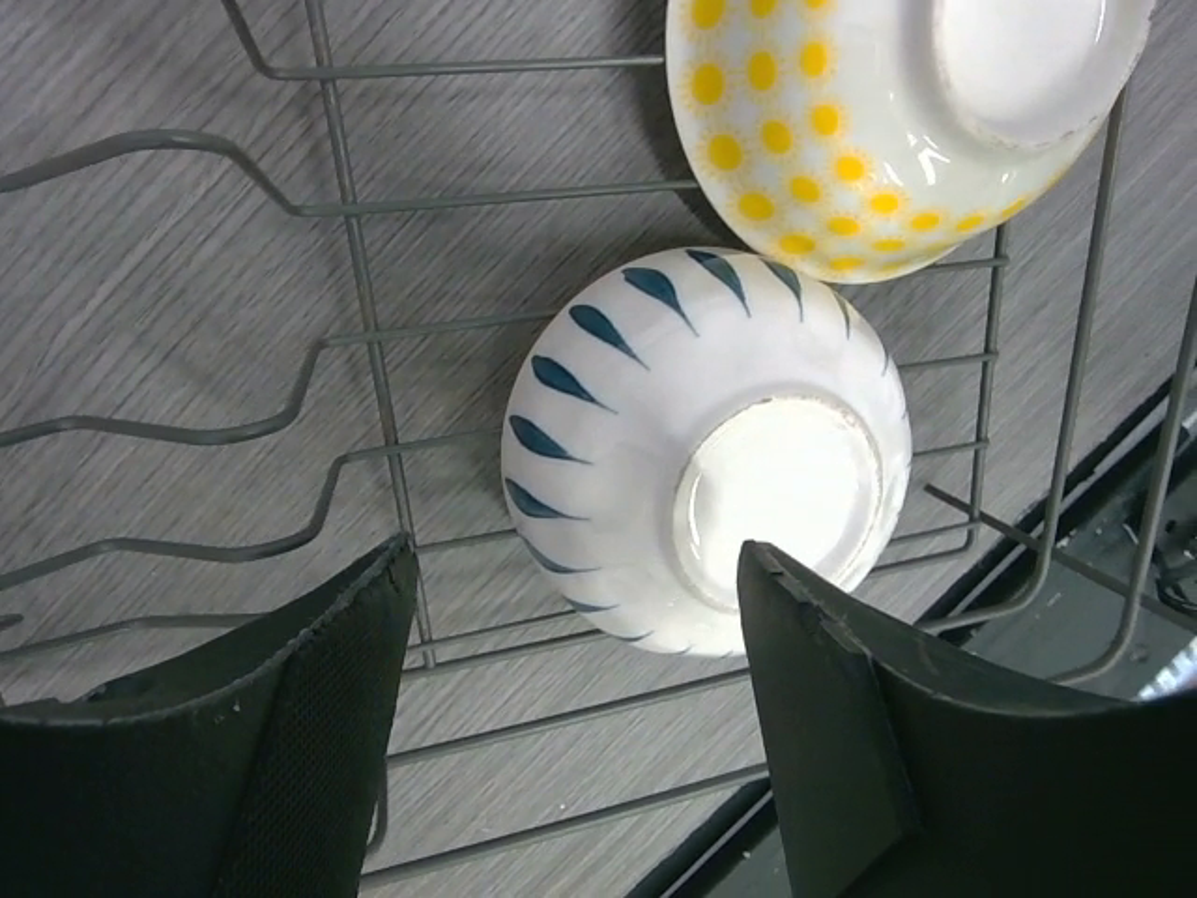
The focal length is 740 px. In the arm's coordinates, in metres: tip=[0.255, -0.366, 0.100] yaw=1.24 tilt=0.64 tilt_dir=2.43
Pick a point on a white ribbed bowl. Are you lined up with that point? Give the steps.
White ribbed bowl: pixel (707, 449)
Where the gripper would land, going straight down: (561, 508)
Offset right in the picture ≈ 0.030 m
Offset up in the picture ≈ 0.015 m
Picture right, in the arm's axes = (cos(yaw), sin(yaw)) = (cos(1.24), sin(1.24)) = (0.325, 0.946)
Picture up, in the arm's axes = (-sin(yaw), cos(yaw)) = (-0.946, 0.325)
Move = offset right · picture right + offset up · picture up = 0.030 · (0.325, 0.946) + 0.015 · (-0.946, 0.325) = (-0.004, 0.033) m
New position = tip + move = (0.255, -0.366) + (-0.004, 0.033) = (0.251, -0.333) m
Length of the move = √((-0.004)² + 0.033²) = 0.033 m
Lined up (within 0.02 m)? 0.033 ≥ 0.02, so no
